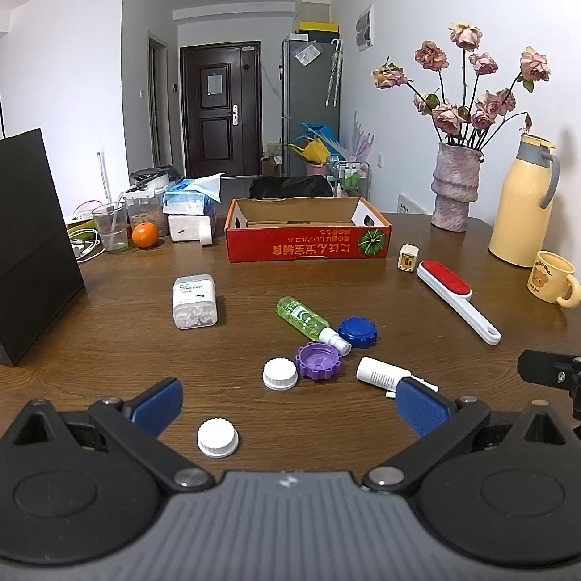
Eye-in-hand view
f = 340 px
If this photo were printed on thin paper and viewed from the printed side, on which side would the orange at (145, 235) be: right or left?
left
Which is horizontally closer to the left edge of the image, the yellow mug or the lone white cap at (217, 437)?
the lone white cap
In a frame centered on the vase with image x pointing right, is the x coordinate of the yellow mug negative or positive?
positive
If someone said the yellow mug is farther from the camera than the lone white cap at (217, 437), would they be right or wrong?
right
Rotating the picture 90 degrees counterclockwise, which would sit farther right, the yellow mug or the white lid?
the white lid
